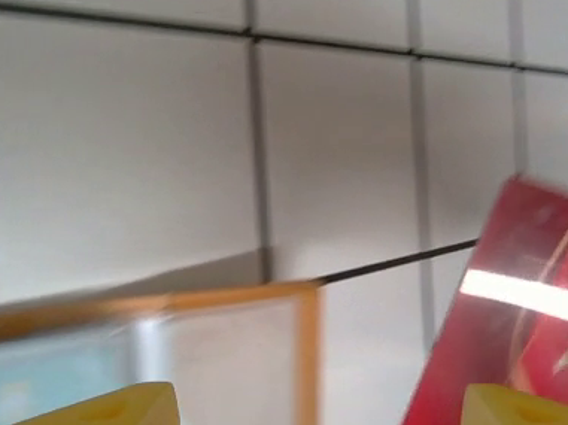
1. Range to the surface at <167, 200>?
0.203 m
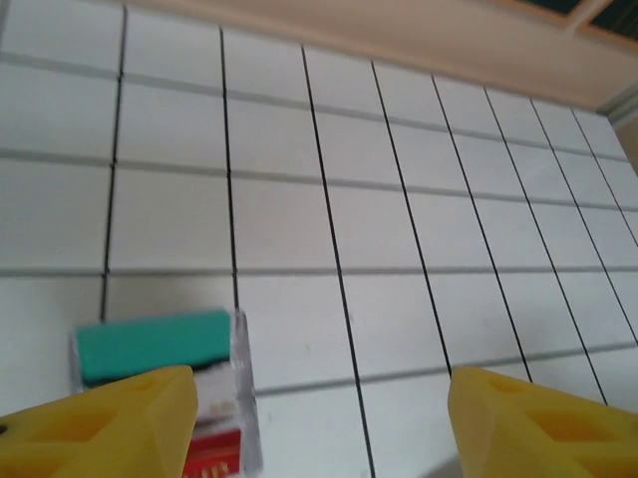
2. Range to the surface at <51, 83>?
0.347 m
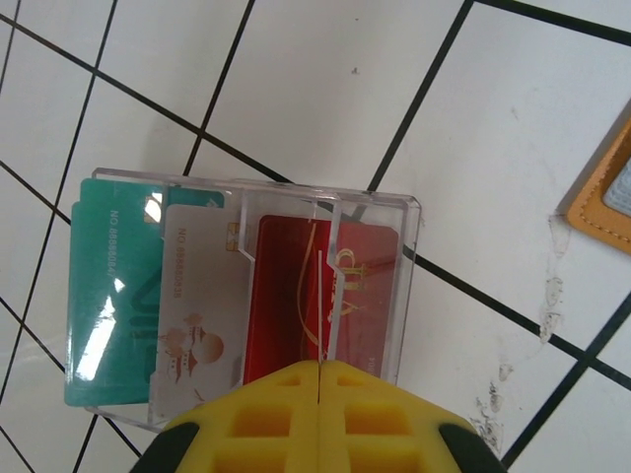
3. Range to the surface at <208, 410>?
0.071 m
